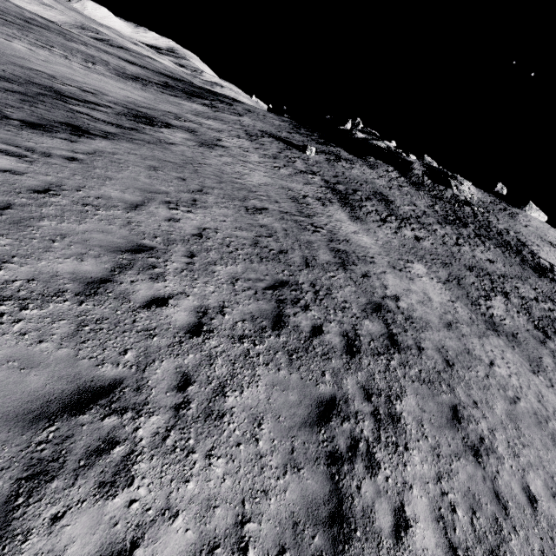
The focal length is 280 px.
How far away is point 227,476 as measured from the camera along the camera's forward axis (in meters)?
3.89

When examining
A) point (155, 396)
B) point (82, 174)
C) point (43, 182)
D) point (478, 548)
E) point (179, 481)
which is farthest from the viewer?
point (82, 174)

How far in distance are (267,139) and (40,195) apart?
3023 centimetres

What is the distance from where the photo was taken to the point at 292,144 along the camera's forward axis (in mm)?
36188

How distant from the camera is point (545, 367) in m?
13.1

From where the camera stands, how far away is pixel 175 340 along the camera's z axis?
5344 mm

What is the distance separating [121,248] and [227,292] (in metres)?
2.77

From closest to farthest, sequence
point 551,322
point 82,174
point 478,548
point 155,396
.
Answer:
point 155,396, point 478,548, point 82,174, point 551,322

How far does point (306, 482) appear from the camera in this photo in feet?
14.1

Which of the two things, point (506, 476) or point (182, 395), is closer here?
point (182, 395)

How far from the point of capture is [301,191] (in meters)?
20.6

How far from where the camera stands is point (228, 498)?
3.69 metres

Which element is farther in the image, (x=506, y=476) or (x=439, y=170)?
(x=439, y=170)

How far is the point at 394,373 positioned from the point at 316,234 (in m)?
8.32

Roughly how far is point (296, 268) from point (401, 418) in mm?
5577

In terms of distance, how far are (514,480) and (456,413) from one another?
160 cm

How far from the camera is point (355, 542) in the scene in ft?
12.9

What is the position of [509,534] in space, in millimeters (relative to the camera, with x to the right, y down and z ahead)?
(4307, 4776, 5172)

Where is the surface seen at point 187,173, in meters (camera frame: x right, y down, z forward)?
(-4.33, -5.00, 13.27)

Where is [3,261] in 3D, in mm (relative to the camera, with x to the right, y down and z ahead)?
(-4957, -291, 5027)

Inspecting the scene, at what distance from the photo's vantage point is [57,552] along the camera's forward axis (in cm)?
268

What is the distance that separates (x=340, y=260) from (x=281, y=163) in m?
16.9

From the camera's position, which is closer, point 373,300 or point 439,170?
point 373,300
